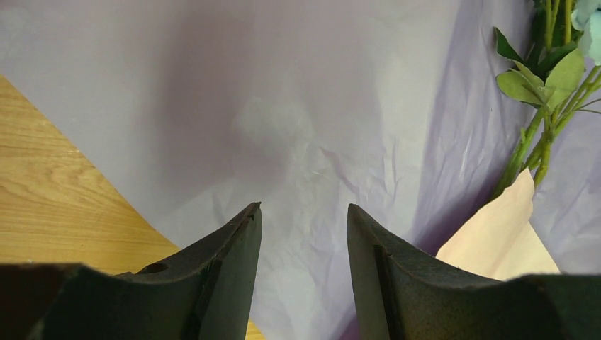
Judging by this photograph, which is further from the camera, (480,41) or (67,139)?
(480,41)

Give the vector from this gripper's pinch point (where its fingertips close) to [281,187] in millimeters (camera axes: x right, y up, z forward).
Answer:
(-15, 8, 52)

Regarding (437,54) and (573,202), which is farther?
(573,202)

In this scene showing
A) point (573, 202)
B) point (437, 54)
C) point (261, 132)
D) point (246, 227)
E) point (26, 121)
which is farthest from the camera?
point (573, 202)

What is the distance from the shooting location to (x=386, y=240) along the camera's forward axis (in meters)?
0.097

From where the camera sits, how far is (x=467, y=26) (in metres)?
0.214

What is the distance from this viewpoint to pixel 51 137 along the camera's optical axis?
142 millimetres

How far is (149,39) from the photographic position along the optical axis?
14.5 centimetres

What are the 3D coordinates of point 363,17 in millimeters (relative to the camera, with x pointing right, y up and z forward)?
(35, 94, 185)

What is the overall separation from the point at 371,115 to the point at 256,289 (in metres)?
0.146

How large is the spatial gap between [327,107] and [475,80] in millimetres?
128

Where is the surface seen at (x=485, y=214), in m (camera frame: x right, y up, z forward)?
(0.152, -0.036, 0.258)

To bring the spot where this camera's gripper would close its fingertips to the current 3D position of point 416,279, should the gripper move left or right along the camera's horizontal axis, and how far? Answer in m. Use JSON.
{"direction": "right", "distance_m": 0.024}

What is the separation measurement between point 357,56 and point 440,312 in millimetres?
171

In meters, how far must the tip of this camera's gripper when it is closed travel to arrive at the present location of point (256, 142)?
0.057

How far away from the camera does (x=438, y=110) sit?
22.4cm

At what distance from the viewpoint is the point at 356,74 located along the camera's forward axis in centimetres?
19.5

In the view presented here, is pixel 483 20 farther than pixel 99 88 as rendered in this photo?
Yes

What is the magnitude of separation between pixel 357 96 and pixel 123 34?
133 millimetres

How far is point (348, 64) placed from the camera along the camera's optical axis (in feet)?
0.628

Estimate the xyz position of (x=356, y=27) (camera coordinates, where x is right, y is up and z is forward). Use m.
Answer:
(0.030, 0.088, 0.185)

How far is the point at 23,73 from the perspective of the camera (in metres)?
0.130

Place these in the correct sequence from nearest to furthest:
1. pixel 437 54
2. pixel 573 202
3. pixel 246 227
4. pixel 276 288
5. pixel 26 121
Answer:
pixel 246 227, pixel 26 121, pixel 437 54, pixel 276 288, pixel 573 202

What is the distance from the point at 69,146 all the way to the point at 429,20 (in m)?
0.217

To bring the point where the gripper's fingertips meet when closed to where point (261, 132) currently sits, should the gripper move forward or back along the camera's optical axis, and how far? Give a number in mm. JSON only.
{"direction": "forward", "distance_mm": 34}

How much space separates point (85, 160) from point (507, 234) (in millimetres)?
331

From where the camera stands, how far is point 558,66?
0.739ft
